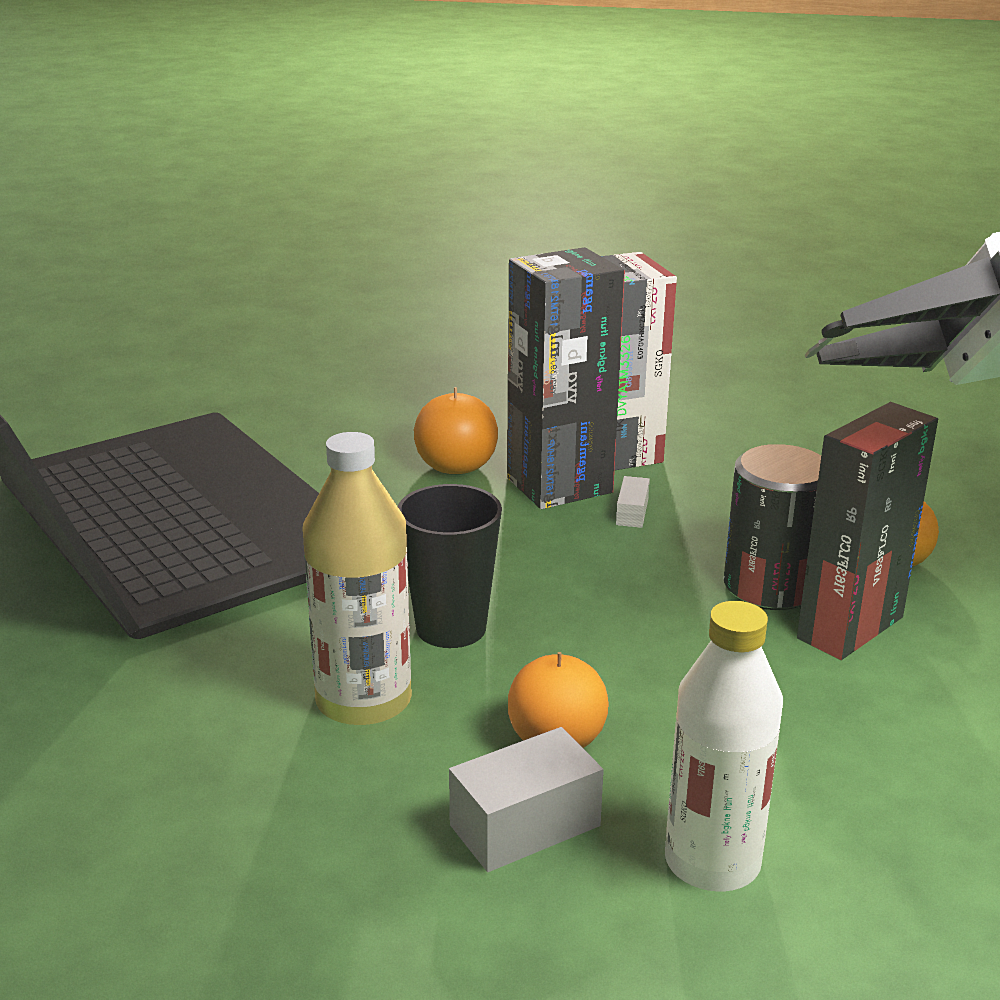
Operator: Tell me which of the block near 632,501 and the bottle near 357,590 is more distant from the lens. Answer in a sentence.
Robot: In terms of distance to the camera, between the block near 632,501 and the bottle near 357,590 the larger belongs to the block.
Operator: How far from the camera would you say the cup near 451,561 is? Answer in a sentence.
Robot: The distance from the camera to the cup near 451,561 is 93.6 centimetres.
Operator: Estimate depth: the can near 771,525. Answer in a sentence.
Robot: From the viewpoint of this photo, the can near 771,525 is 99.1 centimetres away.
Operator: Is the camera more than 100 centimetres away from the spot at pixel 975,281?
Robot: no
Operator: Camera distance of the spot at pixel 369,617? Answer in a sentence.
Robot: The camera sees the spot at pixel 369,617 at a depth of 86.2 centimetres.
Operator: Is the spot at pixel 678,348 nearer to the camera than the spot at pixel 227,779, or the other way round? Answer in a sentence.
Robot: Comparing how far the spot at pixel 227,779 and the spot at pixel 678,348 are from the camera, the nearer is the spot at pixel 227,779.
